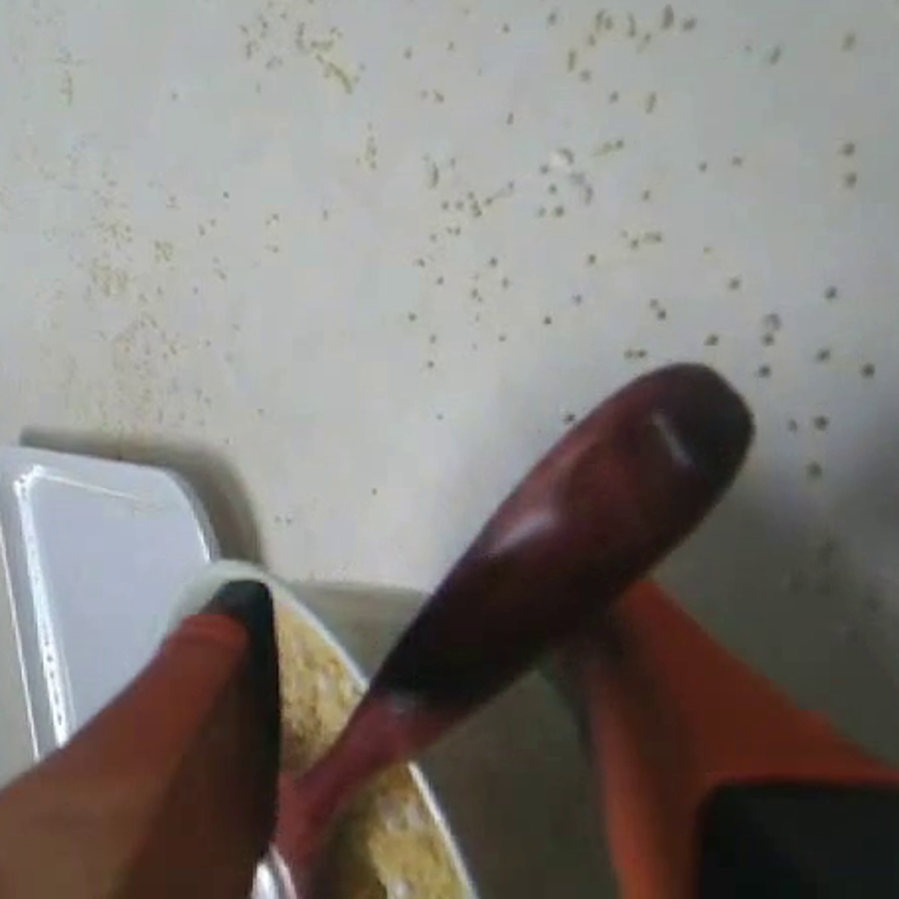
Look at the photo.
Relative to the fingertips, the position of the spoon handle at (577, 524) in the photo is higher.
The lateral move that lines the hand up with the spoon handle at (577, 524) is 1.3 cm to the right.
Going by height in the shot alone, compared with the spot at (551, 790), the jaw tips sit higher.
